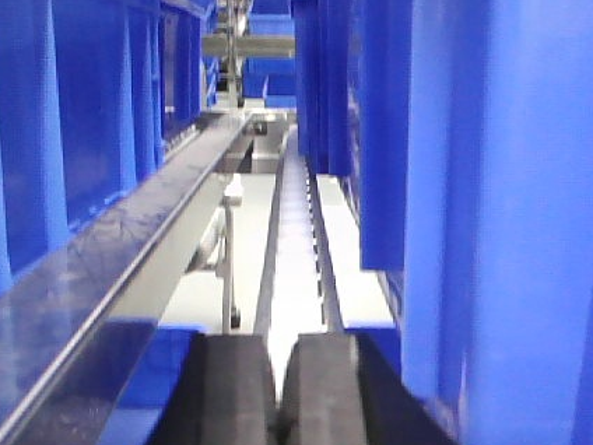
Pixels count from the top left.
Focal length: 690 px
- Which would the camera see as farther away: the steel shelf rail at (98, 318) or pixel (486, 125)?
- the steel shelf rail at (98, 318)
- How far is it from the steel shelf rail at (98, 318) over to pixel (410, 410), in inches? Round it.
- 8 inches
- Give the depth of pixel (139, 262) relative to the camera. Use inches. Round it.
- 13 inches
- Let me know the depth of pixel (539, 361). Use inches. Round it.
- 7 inches
- Measure the straight-line distance from pixel (518, 48) to pixel (139, 262). Use inches. Round it.
- 9 inches
- Estimate the camera's range to pixel (402, 399). Use inches. Round it.
- 4 inches
- how far pixel (402, 399) from pixel (539, 361)
Use inches. Round it.
- 4 inches
